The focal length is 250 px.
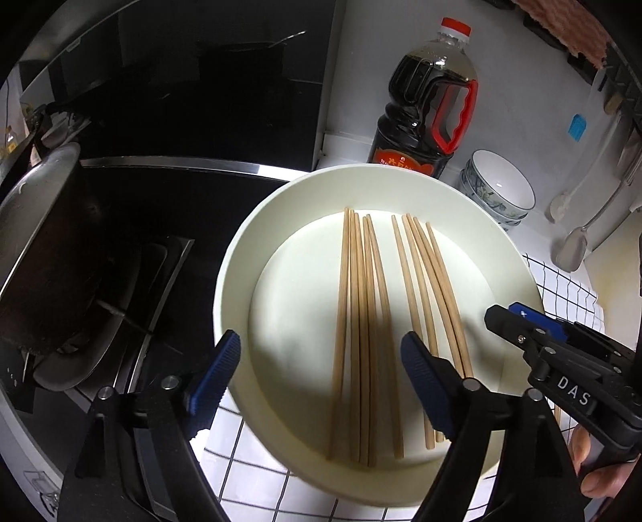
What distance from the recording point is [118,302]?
153 millimetres

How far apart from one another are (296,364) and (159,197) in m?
0.29

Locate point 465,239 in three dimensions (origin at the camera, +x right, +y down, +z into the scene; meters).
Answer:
(0.167, -0.034, 0.250)

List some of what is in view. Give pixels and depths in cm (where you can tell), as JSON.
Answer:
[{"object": "white plate", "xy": [241, 249], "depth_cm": 16.8}, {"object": "dark pan", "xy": [48, 241]}, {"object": "soy sauce bottle", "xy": [425, 109], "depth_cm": 19.7}]

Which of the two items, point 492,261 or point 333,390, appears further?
point 492,261

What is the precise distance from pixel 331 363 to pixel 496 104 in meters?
0.40

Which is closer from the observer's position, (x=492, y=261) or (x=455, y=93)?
(x=455, y=93)

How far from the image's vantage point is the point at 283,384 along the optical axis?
168mm

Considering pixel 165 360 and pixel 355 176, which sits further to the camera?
pixel 355 176

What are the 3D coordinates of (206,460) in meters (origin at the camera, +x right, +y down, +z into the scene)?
(-0.086, 0.145, 0.129)

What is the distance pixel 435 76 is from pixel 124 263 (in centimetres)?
34.2

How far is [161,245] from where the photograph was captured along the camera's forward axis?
0.24m

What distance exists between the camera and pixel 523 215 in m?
0.24

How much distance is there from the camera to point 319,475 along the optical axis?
4.05 inches

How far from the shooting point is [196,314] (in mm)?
210

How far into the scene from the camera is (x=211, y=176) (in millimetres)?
312

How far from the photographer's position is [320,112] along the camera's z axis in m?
0.25

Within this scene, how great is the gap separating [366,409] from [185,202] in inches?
12.30
